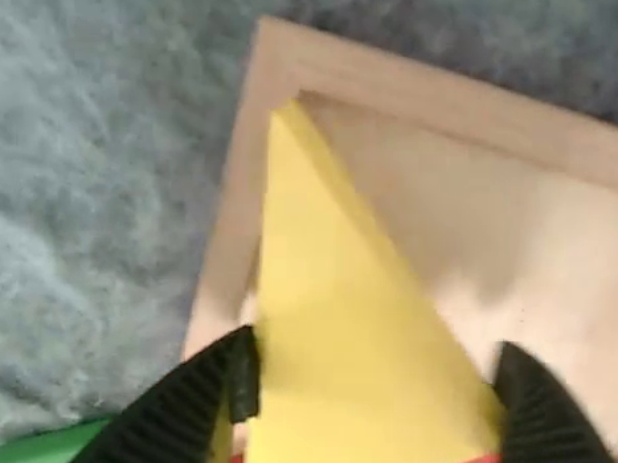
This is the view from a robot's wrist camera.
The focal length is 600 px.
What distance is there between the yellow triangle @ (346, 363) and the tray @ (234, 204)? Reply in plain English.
1.5 inches
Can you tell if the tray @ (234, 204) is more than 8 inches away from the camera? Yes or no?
No
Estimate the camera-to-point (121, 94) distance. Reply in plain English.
About 4.6 inches from the camera.
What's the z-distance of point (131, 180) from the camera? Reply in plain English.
About 4.9 inches from the camera.
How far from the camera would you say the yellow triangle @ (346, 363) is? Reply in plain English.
It's roughly 4.3 inches from the lens.
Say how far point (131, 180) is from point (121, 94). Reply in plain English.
Around 0.7 inches, point to point.
